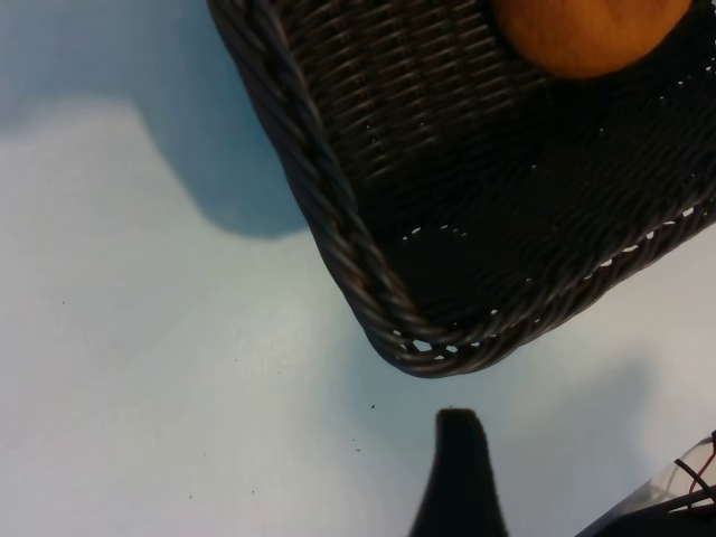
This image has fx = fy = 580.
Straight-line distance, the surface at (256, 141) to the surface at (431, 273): 8.0 cm.
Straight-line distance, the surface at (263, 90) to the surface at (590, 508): 30.4 cm.
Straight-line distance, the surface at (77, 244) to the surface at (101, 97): 4.9 cm.
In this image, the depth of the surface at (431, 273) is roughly 20.7 cm.
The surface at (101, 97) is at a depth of 19.1 cm.
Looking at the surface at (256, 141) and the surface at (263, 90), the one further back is the surface at (256, 141).
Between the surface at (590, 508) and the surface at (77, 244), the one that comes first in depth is the surface at (77, 244).
